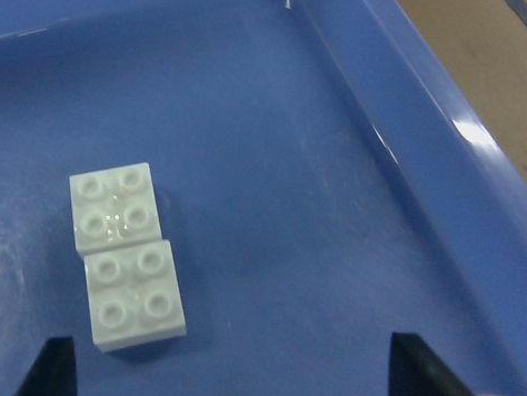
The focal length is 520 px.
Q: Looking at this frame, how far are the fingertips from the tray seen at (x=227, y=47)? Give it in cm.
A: Around 15.3 centimeters to the tray.
